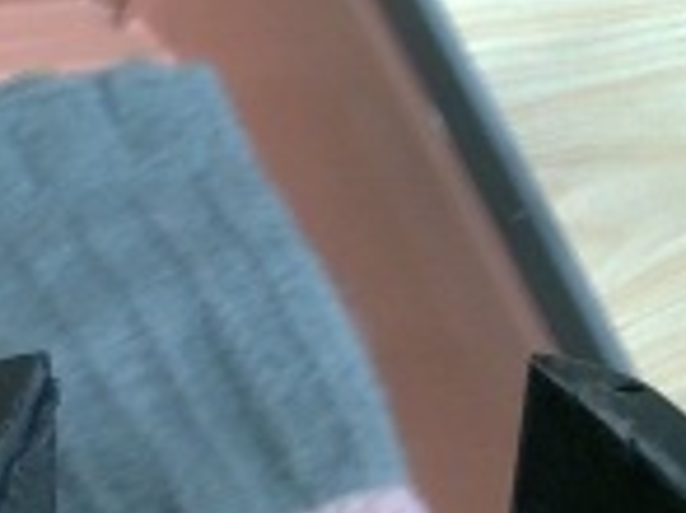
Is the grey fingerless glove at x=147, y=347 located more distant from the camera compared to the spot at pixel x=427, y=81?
no

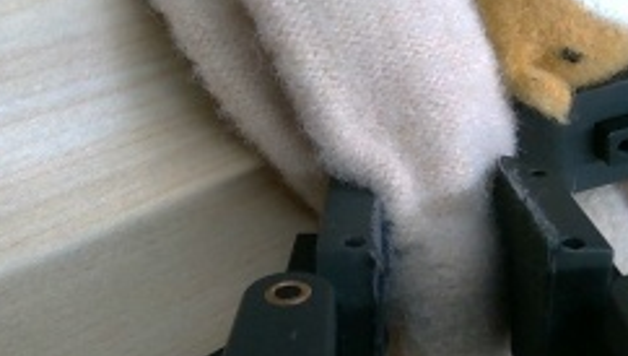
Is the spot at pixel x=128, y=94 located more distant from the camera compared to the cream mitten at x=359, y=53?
yes

